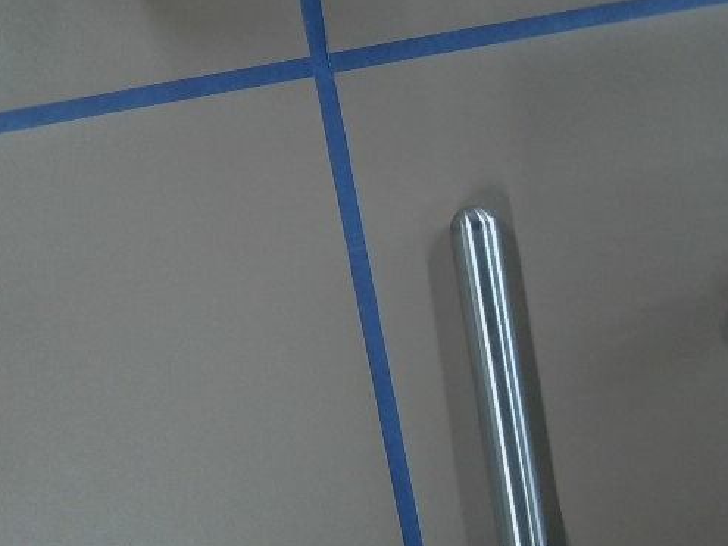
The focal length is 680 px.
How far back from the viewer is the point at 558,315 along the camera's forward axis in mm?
353

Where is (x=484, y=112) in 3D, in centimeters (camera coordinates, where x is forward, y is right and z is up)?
(35.0, 6.1, 8.1)

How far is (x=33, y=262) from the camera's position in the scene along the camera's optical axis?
1.124 ft

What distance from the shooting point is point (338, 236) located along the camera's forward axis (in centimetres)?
34.8

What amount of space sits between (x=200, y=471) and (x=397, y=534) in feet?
0.354

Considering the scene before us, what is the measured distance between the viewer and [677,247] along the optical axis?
355 millimetres

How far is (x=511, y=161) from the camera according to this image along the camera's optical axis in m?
0.351

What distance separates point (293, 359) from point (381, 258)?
6.9 cm

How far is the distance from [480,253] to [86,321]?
0.657 ft

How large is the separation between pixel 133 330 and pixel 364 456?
0.135 m

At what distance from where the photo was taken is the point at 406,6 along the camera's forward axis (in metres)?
0.348

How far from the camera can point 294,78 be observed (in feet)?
1.136

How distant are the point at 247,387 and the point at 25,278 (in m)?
0.123

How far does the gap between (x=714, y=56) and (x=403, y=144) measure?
0.545 feet

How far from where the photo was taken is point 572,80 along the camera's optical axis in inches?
13.84

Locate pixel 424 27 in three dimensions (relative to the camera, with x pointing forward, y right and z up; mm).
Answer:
(348, 30, 123)

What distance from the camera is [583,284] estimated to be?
0.354 metres

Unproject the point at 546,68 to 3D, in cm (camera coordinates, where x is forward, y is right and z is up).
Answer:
(35.1, 9.2, 10.3)
